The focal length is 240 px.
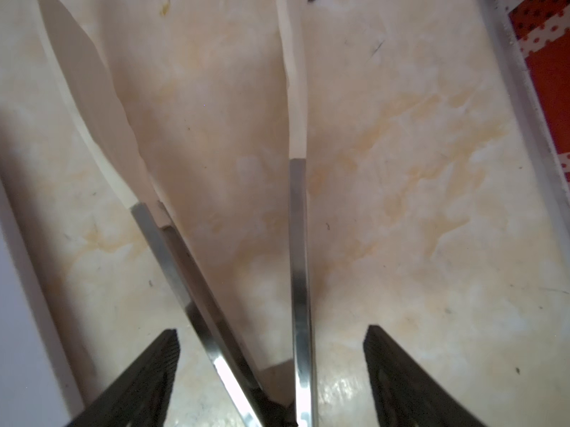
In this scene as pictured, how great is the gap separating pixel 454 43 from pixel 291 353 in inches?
6.55

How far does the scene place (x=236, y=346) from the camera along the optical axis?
0.117 metres

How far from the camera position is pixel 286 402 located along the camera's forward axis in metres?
0.121

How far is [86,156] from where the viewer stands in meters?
0.114

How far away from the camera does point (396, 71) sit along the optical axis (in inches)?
4.82

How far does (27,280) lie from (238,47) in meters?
0.145

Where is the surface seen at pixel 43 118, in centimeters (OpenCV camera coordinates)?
(-12.3, -4.5, 11.3)

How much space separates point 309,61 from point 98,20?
10.9 centimetres

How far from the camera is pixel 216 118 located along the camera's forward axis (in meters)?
0.118

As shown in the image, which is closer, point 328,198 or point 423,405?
point 423,405

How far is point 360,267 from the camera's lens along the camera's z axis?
12.3 cm

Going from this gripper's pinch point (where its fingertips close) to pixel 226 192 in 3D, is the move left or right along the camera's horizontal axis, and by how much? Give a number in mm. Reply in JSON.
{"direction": "left", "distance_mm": 22}

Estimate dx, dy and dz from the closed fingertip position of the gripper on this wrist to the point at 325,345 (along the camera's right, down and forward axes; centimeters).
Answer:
(2.7, 1.3, 2.7)

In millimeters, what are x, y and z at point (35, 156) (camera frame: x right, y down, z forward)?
(-127, -27, 113)

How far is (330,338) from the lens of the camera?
0.401ft

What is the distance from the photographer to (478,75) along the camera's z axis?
0.410ft

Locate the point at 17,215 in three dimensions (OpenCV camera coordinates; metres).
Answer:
(-0.135, 0.001, 0.112)

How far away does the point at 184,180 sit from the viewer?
0.384 ft

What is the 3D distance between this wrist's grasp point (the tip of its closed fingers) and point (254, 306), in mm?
27

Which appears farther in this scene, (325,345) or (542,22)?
(542,22)

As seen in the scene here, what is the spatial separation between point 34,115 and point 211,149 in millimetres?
92

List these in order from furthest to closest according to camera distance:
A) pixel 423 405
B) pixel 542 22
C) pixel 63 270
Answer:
pixel 542 22, pixel 63 270, pixel 423 405

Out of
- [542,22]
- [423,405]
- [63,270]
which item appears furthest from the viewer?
[542,22]

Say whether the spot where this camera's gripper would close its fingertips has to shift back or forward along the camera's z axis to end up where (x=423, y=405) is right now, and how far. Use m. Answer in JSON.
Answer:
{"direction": "back", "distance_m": 0.030}

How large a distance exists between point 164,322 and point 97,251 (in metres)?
0.048

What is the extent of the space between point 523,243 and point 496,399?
0.242 feet
